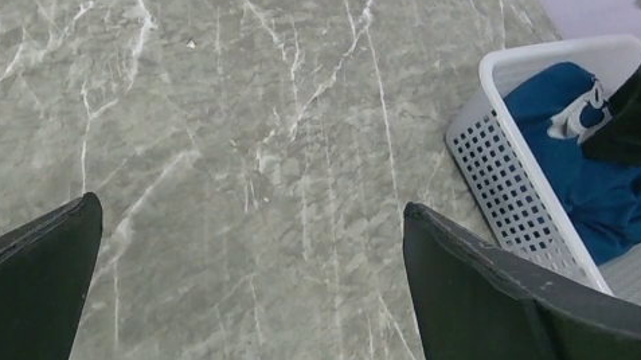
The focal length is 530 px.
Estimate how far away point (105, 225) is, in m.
0.38
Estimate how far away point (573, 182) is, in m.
0.50
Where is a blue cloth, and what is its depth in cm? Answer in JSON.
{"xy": [558, 106], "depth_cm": 52.4}
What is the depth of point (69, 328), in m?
0.13
